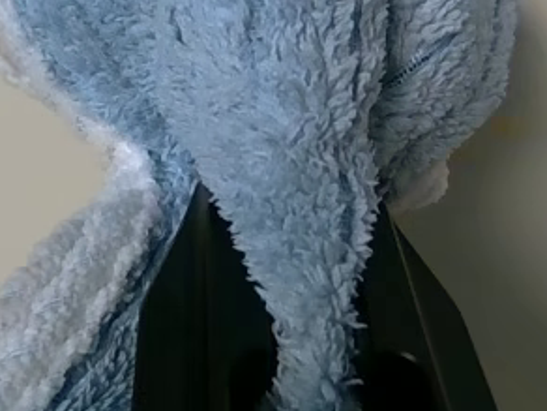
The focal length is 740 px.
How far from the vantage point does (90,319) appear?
10.7 centimetres

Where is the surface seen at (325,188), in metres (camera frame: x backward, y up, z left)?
(-0.102, 0.002, -0.007)

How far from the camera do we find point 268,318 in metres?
0.095

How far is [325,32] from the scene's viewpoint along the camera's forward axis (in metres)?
0.106

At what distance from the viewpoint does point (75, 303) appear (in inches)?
4.26

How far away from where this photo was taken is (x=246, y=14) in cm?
10.8

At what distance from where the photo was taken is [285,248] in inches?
3.88

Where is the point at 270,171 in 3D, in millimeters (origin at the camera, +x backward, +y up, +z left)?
(-103, 5, 0)

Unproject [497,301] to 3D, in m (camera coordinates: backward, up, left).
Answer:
(-0.189, -0.024, -0.056)

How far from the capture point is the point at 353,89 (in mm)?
107

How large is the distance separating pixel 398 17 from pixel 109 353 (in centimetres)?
6.8

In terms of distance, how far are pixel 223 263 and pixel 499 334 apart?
10.9 cm

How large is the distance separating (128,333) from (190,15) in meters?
0.048

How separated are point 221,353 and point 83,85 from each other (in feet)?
0.178

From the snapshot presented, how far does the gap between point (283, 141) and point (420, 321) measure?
3.1cm

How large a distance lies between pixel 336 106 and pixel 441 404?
44mm

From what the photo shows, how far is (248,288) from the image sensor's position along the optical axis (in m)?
0.098

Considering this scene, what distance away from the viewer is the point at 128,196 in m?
0.117
